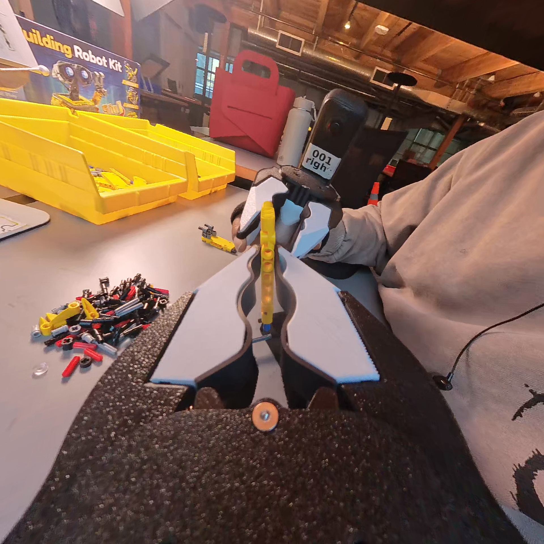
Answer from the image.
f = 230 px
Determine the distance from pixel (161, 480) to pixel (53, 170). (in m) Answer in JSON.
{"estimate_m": 0.415}

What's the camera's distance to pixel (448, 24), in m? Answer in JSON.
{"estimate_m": 2.817}

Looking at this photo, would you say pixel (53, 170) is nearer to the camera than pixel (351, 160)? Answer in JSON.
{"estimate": true}

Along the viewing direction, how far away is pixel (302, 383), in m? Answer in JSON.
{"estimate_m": 0.073}

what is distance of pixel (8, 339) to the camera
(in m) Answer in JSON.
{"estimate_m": 0.179}

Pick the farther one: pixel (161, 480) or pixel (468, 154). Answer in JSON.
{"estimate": "pixel (468, 154)"}

